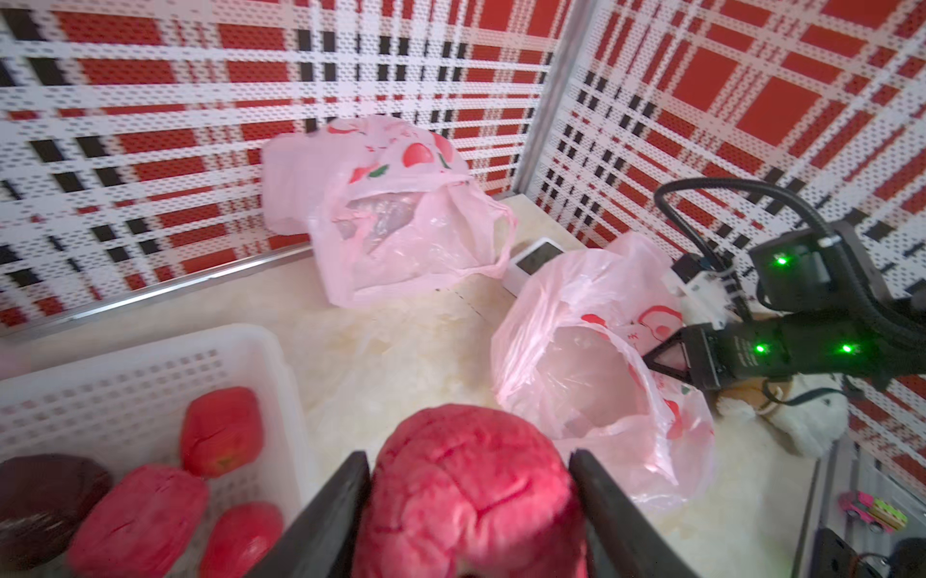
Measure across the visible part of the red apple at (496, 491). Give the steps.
True size ~ 4.9 cm
Edges: (372, 491), (576, 491)
Apparent size = 576 - 372 = 204 px
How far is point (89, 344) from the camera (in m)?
0.373
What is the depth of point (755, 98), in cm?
49.2
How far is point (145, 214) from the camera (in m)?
0.401
